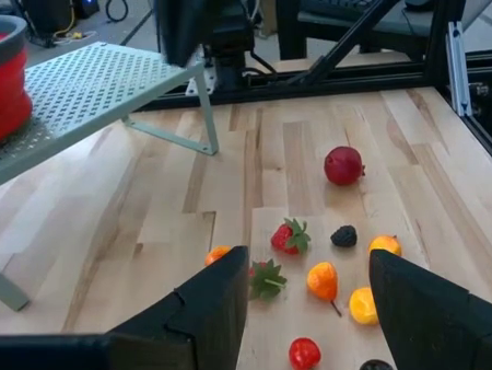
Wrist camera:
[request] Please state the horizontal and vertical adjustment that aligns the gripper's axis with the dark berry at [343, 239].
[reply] Right by 5.7 cm, down by 10.6 cm.
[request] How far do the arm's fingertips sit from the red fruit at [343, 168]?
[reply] Around 32.6 cm.
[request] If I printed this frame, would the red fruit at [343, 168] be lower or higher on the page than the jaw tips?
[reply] Higher.
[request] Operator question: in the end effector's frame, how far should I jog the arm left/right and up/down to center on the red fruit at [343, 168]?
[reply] Right by 6.8 cm, down by 5.3 cm.
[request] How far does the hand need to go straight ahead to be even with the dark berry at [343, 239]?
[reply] Around 23.2 cm.
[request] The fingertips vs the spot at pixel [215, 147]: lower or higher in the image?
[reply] Lower.
